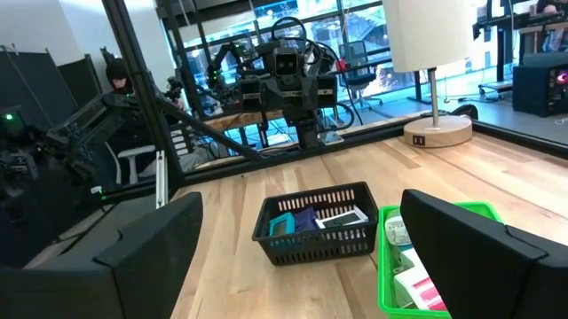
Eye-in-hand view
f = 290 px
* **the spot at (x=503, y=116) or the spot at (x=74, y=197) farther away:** The spot at (x=503, y=116)
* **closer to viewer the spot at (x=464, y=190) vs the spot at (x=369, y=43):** The spot at (x=464, y=190)
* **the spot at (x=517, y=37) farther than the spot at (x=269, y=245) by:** 3.10 m
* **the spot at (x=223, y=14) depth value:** 3.46 m
